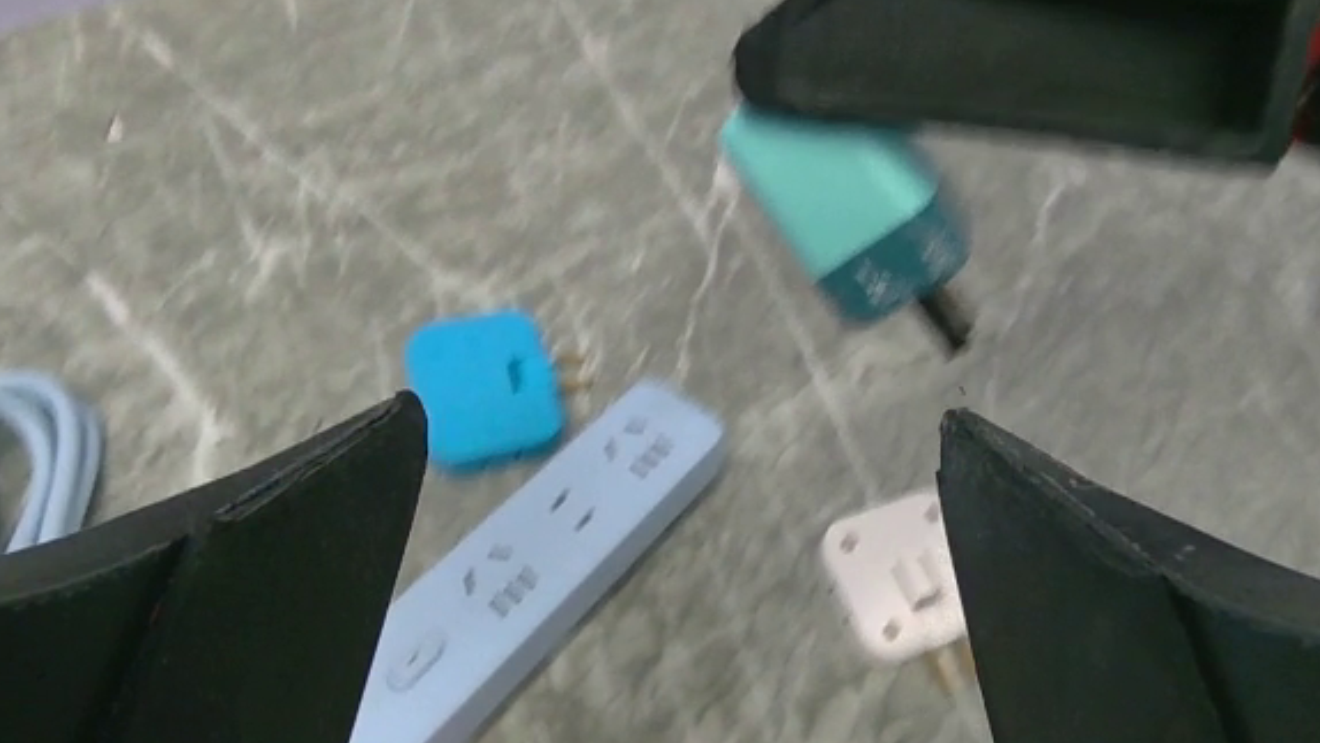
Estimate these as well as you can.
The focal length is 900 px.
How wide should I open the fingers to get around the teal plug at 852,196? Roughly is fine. 3 cm
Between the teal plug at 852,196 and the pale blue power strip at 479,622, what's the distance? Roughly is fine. 21 cm
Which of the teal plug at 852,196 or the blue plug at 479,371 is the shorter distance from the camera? the teal plug
